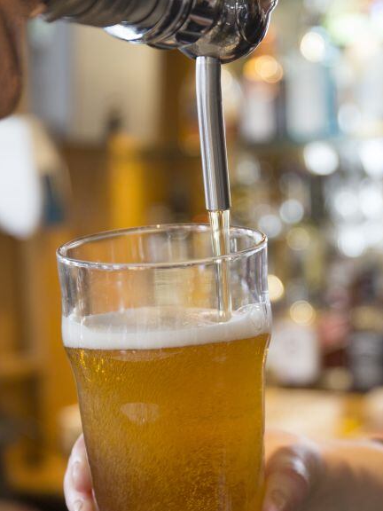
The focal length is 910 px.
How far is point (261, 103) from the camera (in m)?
3.750
